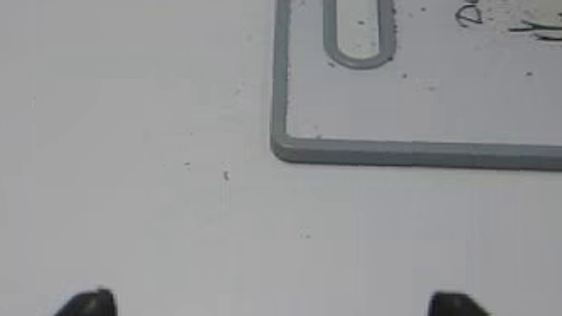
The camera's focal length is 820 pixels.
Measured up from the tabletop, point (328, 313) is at 0.0 cm.
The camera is 33.4 cm above the tabletop.
